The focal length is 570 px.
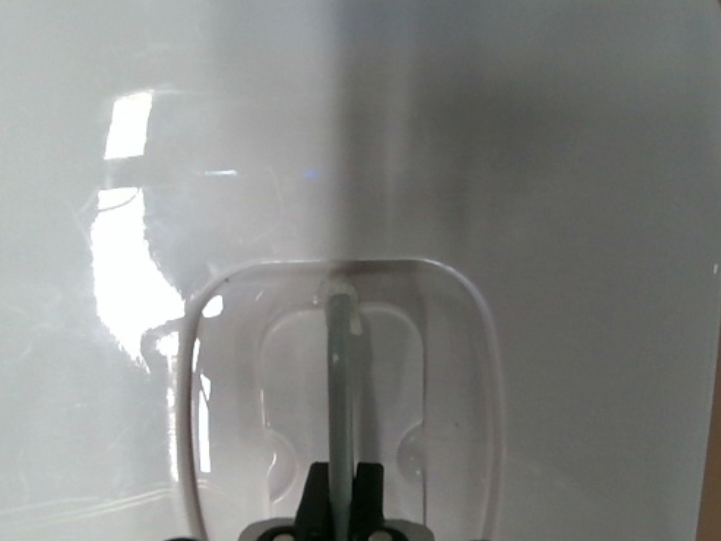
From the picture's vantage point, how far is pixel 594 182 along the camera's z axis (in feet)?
0.824

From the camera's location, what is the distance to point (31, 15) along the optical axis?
0.221 meters

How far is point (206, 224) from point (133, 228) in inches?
0.85

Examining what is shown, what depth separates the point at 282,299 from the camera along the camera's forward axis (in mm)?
173

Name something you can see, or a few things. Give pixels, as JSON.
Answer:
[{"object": "thin clear handle", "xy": [342, 366]}]

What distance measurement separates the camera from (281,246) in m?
0.174

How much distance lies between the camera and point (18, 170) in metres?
0.234

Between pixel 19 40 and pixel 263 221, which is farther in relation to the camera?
pixel 19 40

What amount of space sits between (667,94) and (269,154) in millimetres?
186

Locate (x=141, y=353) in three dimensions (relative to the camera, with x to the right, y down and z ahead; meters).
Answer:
(-0.067, 0.025, 0.175)

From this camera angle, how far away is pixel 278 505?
0.564ft

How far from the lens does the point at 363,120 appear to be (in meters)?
0.240

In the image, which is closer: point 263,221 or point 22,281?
point 263,221

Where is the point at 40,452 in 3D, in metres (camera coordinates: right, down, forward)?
(-0.100, 0.057, 0.178)

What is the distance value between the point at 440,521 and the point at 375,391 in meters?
0.050

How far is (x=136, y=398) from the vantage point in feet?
0.576

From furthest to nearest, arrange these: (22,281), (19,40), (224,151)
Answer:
(22,281)
(19,40)
(224,151)

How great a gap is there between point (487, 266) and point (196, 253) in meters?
0.090
